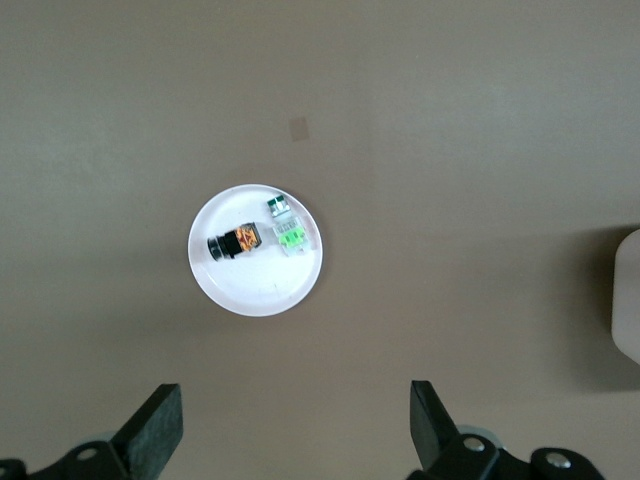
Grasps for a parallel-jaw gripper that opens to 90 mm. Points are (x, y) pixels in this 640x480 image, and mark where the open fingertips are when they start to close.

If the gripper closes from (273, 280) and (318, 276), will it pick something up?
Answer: No

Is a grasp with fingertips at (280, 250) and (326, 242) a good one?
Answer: Yes

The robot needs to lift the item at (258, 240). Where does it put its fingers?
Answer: [[246, 209], [257, 261]]

